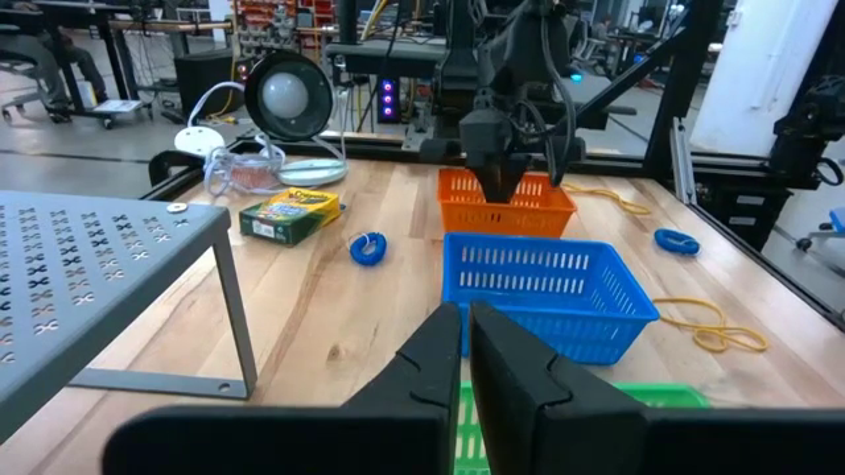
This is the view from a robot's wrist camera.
If the green plastic tray at (x=658, y=395) slid sideways at a constant speed, which way, left or right, would get it out of the photo sooner? right
Is the yellow-green crayon box at (x=283, y=219) lost if only the left half of the frame is kept? no
